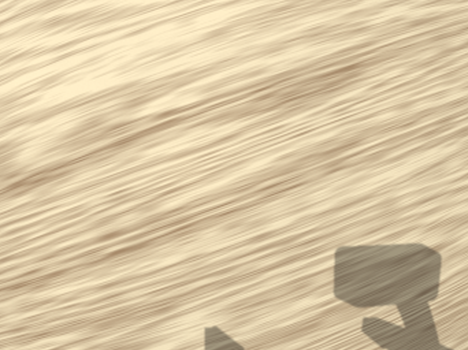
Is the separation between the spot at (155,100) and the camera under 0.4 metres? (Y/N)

Y

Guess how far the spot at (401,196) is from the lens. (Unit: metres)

0.193 metres

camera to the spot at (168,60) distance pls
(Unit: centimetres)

17.0 centimetres

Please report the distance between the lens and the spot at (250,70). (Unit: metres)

0.175 metres

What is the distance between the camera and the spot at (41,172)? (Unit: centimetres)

17.0 centimetres

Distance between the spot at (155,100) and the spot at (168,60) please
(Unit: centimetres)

1.7 centimetres

